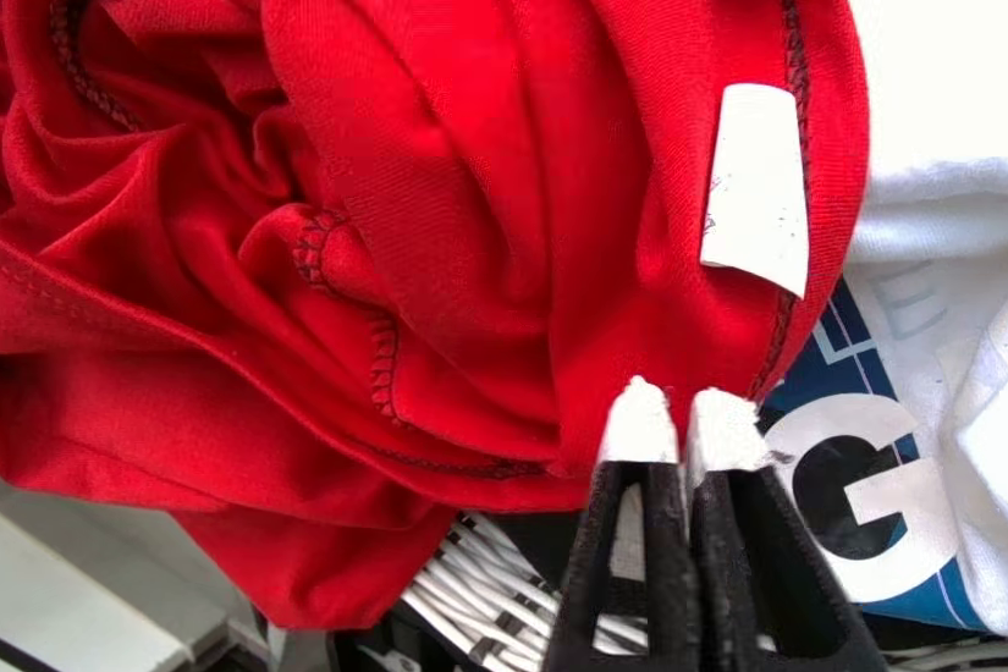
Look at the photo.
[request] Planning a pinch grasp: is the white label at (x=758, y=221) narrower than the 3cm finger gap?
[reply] yes
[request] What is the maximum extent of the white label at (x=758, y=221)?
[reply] 2.6cm
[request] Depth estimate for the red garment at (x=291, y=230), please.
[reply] 16.4cm
